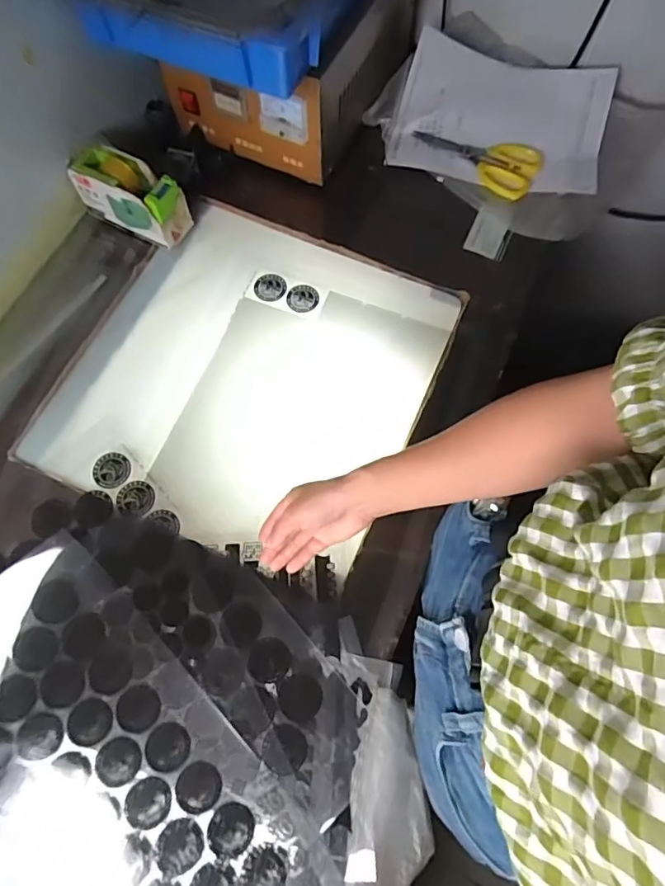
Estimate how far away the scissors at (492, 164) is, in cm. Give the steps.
Edges: (413, 134), (535, 179)
True span across the line of sight ≈ 18.2 cm
Span in pixels = √((535 − 413)² + (179 − 134)²) = 130 px
Focal length ≈ 530 px
Distance = focal length × true span ÷ span in pixels = 530 × 18.2 ÷ 130 = 74.2 cm
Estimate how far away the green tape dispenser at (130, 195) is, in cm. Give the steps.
Edges: (72, 159), (191, 230)
True span across the line of sight ≈ 17.3 cm
Span in pixels = √((191 − 72)² + (230 − 159)²) = 139 px
Distance = focal length × true span ÷ span in pixels = 530 × 17.3 ÷ 139 = 66.0 cm
